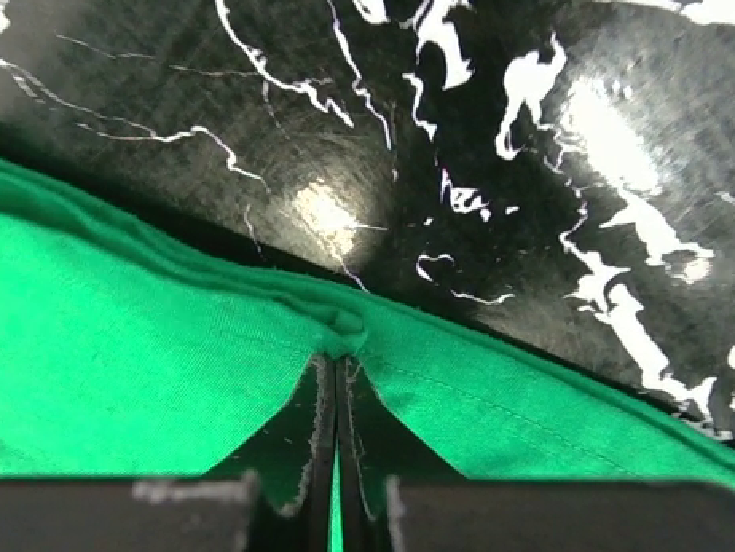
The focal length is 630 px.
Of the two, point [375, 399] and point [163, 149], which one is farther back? Point [163, 149]
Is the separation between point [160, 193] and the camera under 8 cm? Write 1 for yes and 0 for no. 0
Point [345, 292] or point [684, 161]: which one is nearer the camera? Point [684, 161]
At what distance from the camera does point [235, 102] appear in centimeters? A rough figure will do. 13 cm
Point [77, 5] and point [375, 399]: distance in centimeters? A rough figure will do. 10 cm
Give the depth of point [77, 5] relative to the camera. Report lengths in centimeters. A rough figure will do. 13 cm
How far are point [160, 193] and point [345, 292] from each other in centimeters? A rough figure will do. 5 cm
